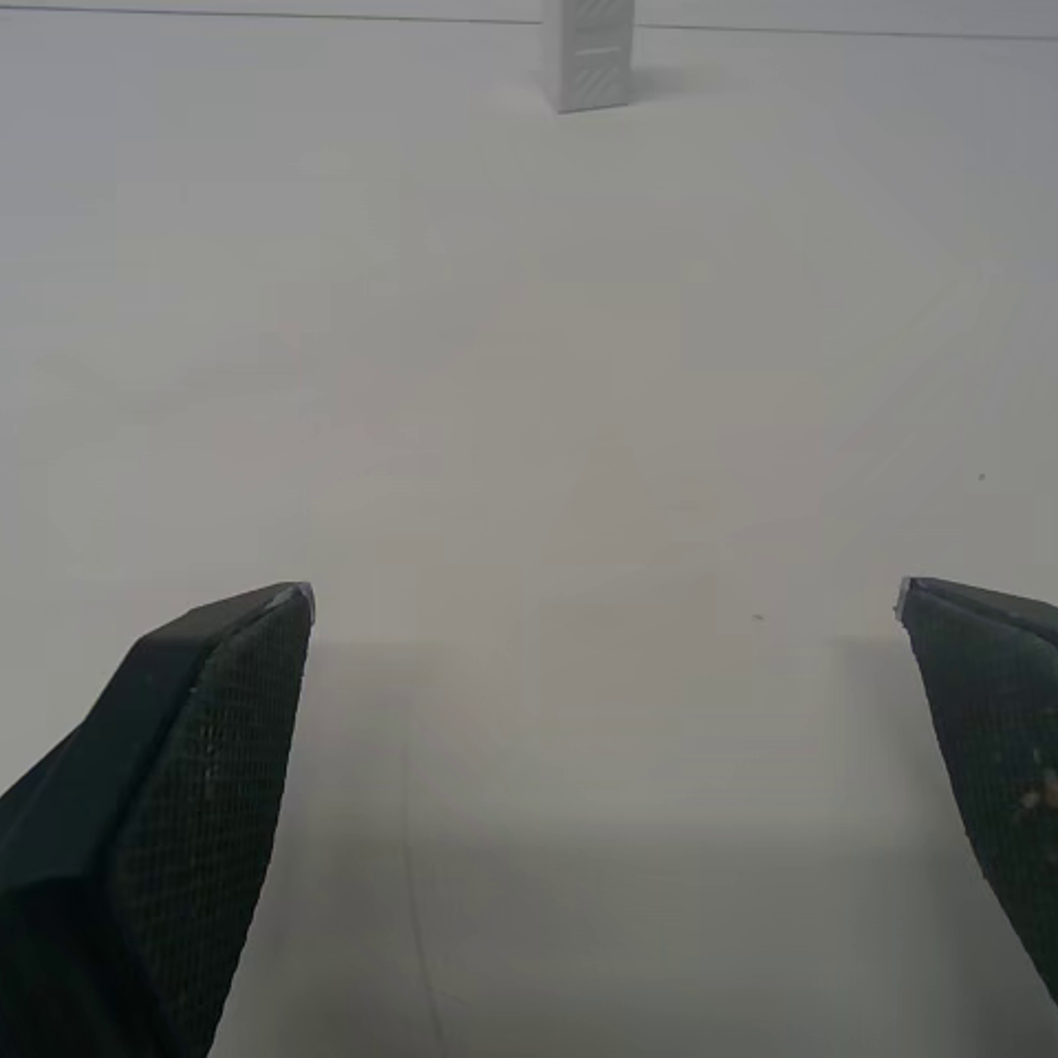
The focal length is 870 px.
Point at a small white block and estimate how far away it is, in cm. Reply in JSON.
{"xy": [587, 58], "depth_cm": 23.4}
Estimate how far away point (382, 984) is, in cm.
9.3
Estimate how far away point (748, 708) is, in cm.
11.4
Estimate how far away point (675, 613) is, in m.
0.125
